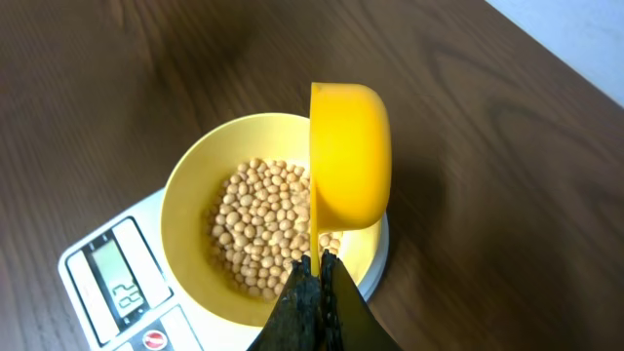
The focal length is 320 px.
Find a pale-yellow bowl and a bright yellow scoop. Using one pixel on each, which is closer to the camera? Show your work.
Pale-yellow bowl: at (265, 136), depth ≈ 20.4 cm
Bright yellow scoop: at (349, 130), depth ≈ 10.7 cm
Depths: 10.7 < 20.4
Answer: bright yellow scoop
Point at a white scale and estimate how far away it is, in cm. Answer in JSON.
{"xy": [139, 315], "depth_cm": 20.8}
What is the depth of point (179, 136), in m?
0.28
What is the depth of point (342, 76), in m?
0.31
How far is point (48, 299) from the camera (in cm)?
22.7
